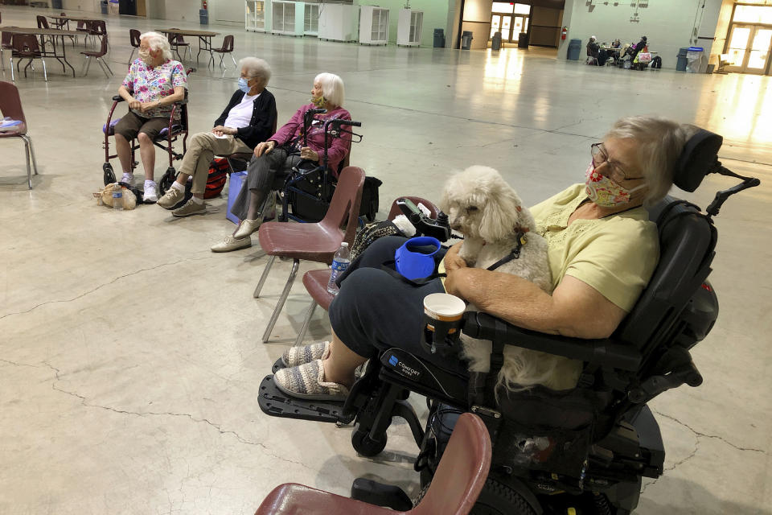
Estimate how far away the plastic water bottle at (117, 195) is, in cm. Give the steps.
Edge pixels: (117, 183), (117, 209)
Actual size ≈ 20.4 cm
Size in the image = 209 − 183 = 26 px
Focal length ≈ 550 px
Distance = focal length × actual size / size in the image = 550 × 20.4 / 26 = 431.5 cm
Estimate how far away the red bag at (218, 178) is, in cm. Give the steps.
Edge pixels: (221, 157), (212, 198)
Actual size ≈ 35.8 cm
Size in the image = √((221 − 212)² + (198 − 157)²) = 42 px
Distance = focal length × actual size / size in the image = 550 × 35.8 / 42 = 468.8 cm
